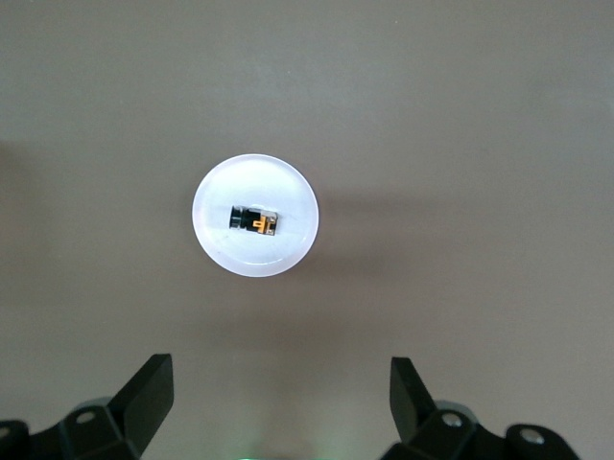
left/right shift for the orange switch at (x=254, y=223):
left: 6.4 centimeters
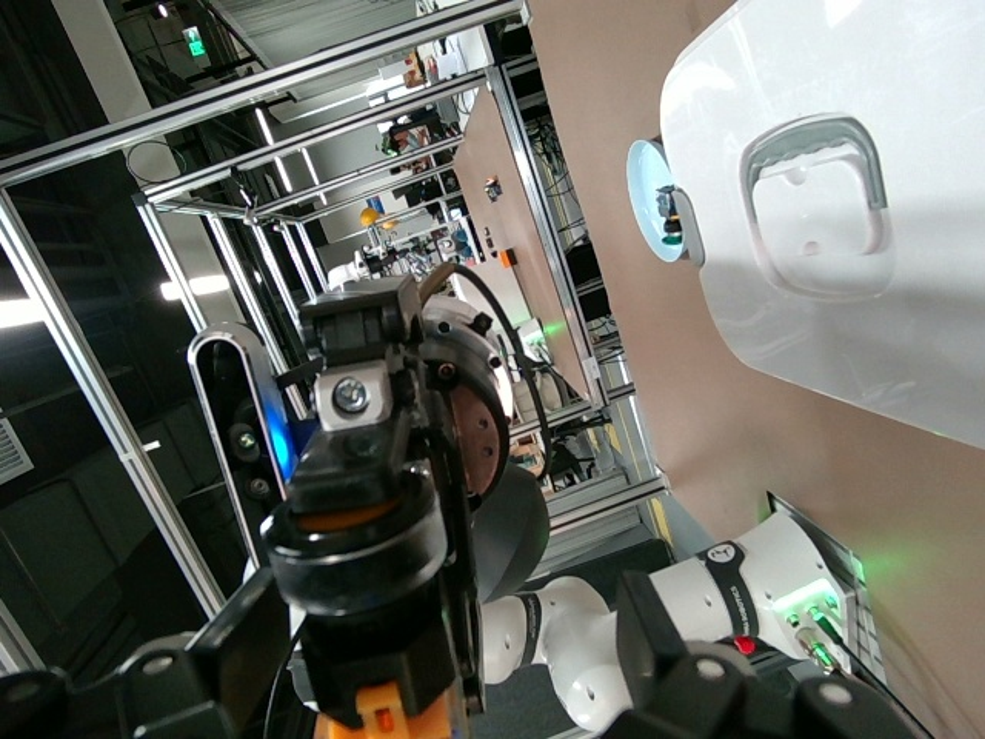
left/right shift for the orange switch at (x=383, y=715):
left: 1.6 centimeters
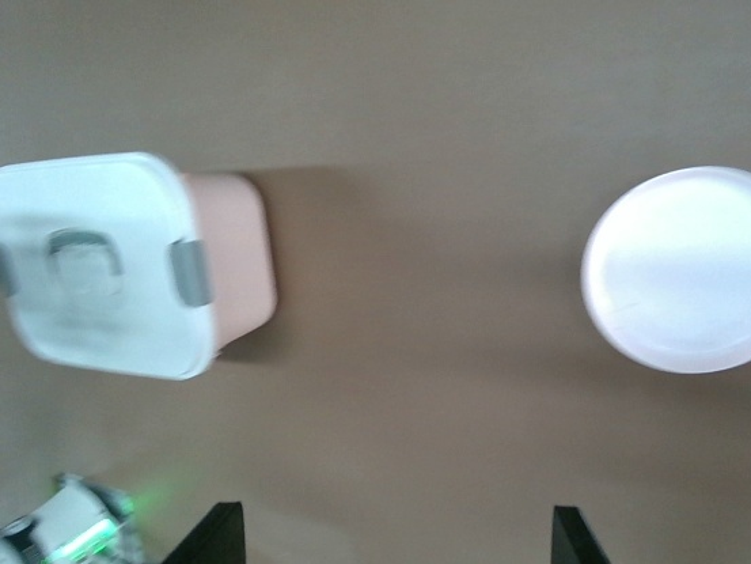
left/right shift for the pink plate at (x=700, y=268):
right: 25.1 centimeters
